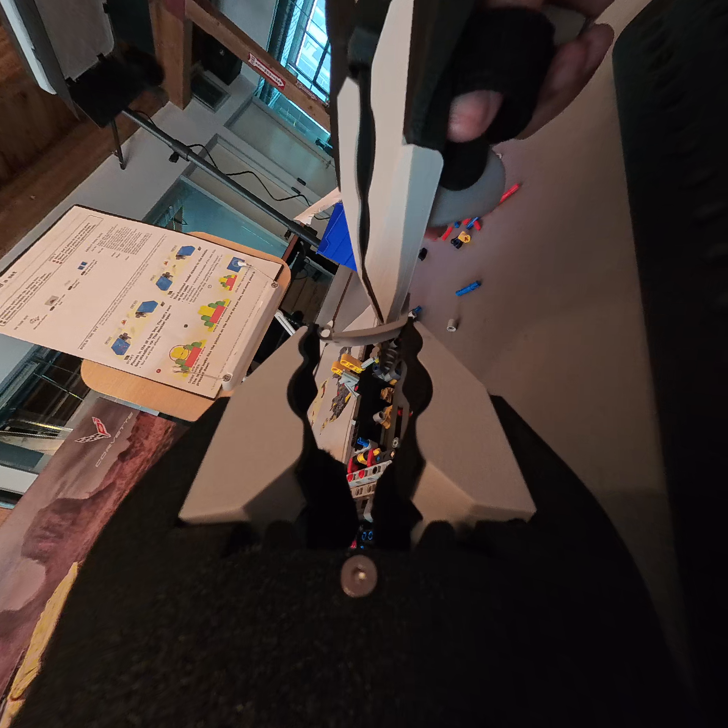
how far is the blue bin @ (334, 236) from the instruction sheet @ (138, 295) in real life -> 35.9 centimeters.
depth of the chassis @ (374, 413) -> 26.6 centimeters.
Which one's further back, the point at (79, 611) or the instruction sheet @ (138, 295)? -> The instruction sheet @ (138, 295).
